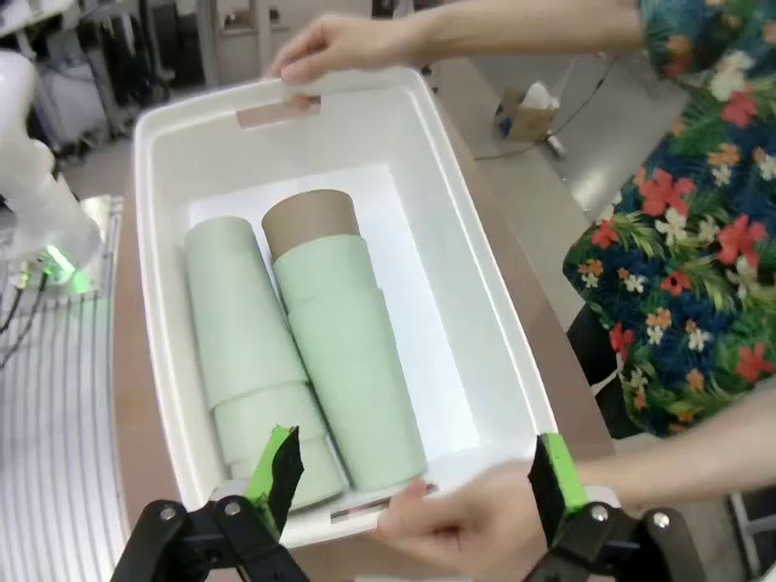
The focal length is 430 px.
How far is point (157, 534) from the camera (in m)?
0.076
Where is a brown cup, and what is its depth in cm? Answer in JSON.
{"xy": [292, 221], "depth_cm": 32.4}
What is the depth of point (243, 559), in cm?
7.7
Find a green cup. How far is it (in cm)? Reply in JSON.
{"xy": [343, 334], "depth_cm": 30.5}
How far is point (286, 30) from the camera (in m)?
2.548
